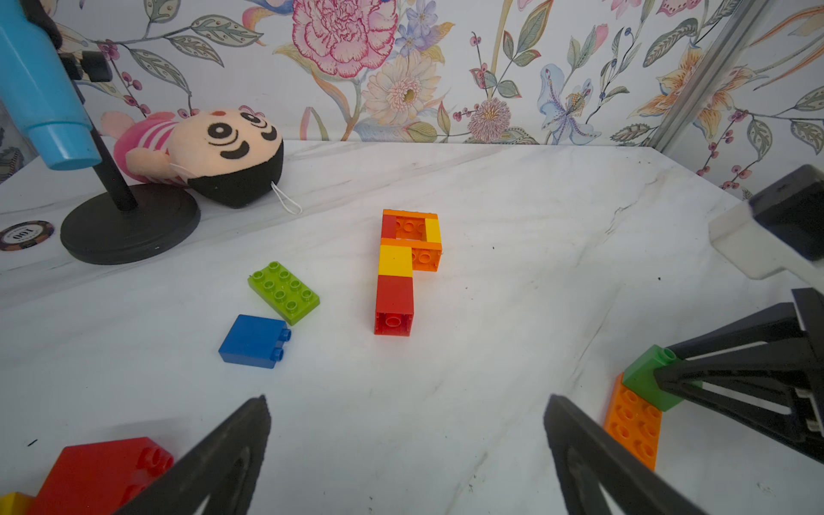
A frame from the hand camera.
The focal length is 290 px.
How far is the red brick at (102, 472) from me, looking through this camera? around 5.8 in
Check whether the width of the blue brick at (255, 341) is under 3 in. yes
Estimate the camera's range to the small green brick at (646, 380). around 8.5 in
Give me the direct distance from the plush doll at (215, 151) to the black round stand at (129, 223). around 4.2 in
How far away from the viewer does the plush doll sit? around 11.3 in
